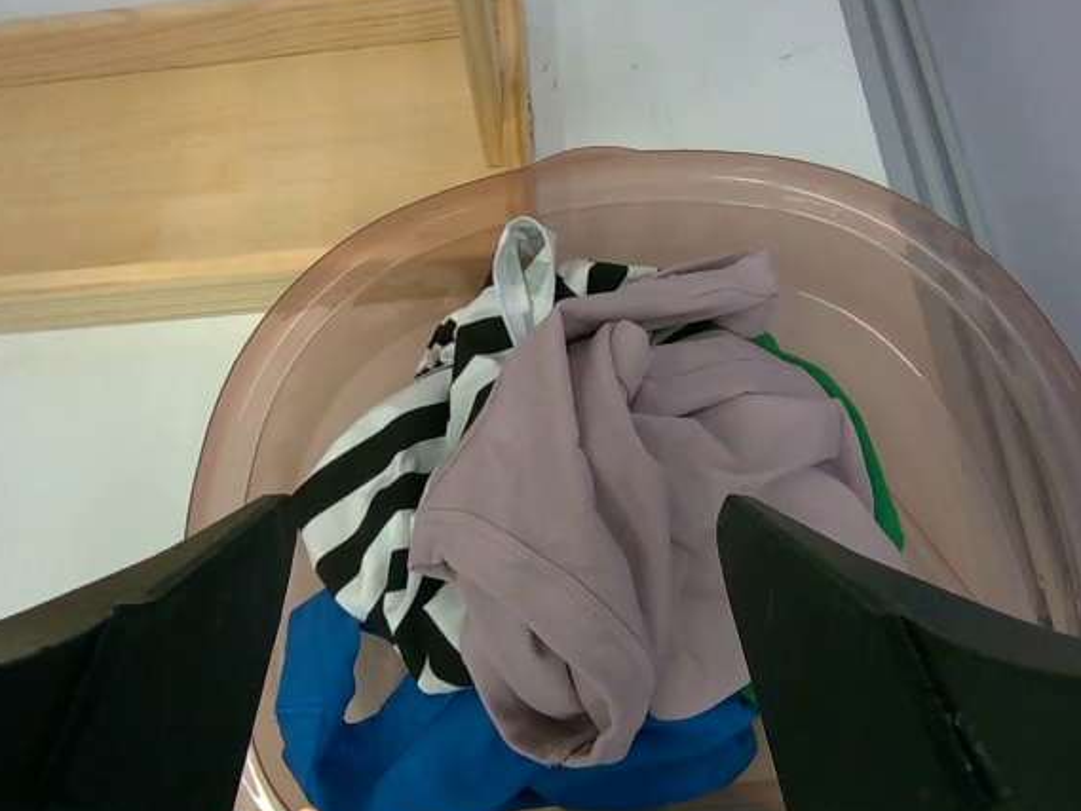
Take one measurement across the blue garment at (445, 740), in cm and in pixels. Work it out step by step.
Physical size ≈ 19.8 cm
Opposite edges: (277, 697), (680, 801)
Size in pixels = √((680 − 277)² + (801 − 697)²) = 416 px
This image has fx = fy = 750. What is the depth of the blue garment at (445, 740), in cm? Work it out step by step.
Depth = focal length × physical size ÷ size in pixels = 750 × 19.8 ÷ 416 = 35.7 cm
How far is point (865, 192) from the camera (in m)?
0.377
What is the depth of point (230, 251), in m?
0.526
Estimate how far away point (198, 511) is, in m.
0.356
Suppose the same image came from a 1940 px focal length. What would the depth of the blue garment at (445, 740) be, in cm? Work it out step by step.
Depth = focal length × physical size ÷ size in pixels = 1940 × 19.8 ÷ 416 = 92.3 cm
